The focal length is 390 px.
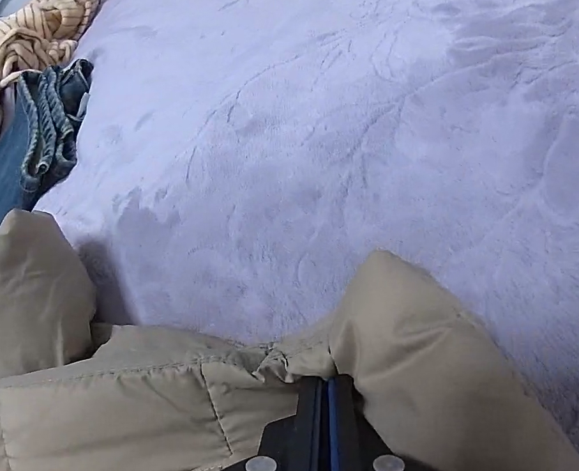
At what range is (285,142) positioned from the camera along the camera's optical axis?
149 millimetres

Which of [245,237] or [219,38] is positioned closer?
[245,237]

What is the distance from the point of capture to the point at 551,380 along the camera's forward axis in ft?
0.247

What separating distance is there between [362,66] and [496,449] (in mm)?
150

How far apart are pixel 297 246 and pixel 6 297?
0.116 m

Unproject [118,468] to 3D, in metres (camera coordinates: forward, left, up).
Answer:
(0.097, 0.055, -0.068)

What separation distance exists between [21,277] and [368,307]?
0.135 metres

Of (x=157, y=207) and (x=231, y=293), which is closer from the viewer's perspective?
(x=231, y=293)

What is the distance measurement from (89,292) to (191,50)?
20.5 centimetres

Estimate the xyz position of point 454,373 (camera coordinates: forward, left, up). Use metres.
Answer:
(0.082, -0.038, -0.032)

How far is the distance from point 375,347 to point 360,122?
0.082m

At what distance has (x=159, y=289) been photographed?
148mm

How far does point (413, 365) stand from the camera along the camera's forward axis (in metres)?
0.089

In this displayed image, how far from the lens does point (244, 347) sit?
0.120m

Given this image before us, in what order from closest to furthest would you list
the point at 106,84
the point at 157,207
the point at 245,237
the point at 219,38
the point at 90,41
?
the point at 245,237
the point at 157,207
the point at 219,38
the point at 106,84
the point at 90,41

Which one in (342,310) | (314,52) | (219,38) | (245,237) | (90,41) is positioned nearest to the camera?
(342,310)

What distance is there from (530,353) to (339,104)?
112 mm

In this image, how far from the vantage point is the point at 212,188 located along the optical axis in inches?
6.02

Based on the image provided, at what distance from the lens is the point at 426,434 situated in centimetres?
7.8

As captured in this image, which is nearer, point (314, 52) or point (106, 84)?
point (314, 52)

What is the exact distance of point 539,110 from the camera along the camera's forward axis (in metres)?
0.107

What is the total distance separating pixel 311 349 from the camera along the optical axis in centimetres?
11.3

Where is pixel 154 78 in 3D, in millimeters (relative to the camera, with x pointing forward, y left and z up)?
(293, 112, 131)
